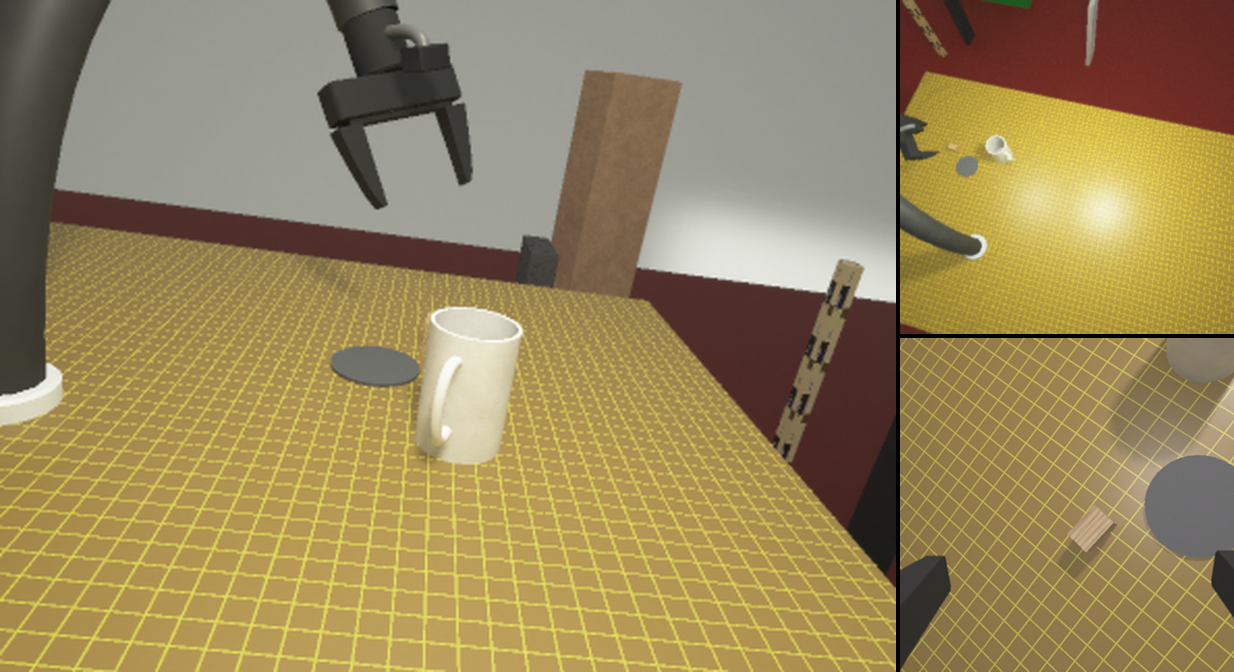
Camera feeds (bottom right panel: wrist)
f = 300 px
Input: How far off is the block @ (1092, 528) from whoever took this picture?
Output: 265 mm
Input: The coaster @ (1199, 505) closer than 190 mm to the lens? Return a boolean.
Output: false
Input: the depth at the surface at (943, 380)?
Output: 368 mm
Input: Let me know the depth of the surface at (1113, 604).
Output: 288 mm
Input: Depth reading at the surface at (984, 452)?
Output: 343 mm
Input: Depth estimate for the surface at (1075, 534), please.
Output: 269 mm
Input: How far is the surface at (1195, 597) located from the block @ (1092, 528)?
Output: 113 mm
